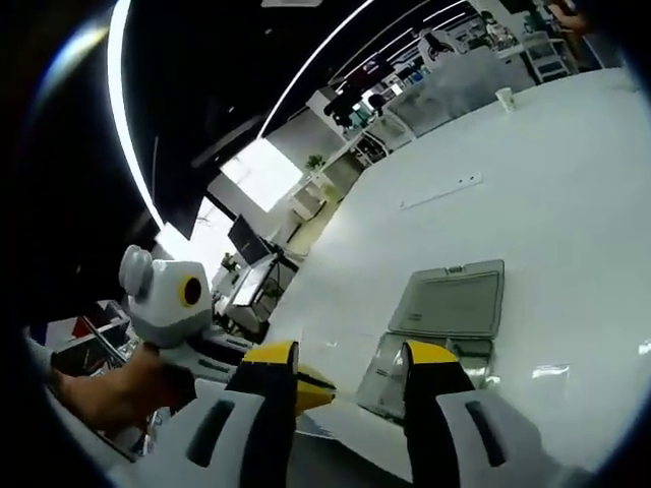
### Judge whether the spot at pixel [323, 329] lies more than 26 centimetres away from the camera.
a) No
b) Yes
b

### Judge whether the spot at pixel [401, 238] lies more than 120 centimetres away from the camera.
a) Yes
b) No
b

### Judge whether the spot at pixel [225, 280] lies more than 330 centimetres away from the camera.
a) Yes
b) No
b

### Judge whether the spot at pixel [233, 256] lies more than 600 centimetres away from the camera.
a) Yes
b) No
b

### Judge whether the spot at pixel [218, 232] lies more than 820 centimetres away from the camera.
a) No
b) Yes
a

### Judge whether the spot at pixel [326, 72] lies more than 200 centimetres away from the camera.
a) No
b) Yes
b

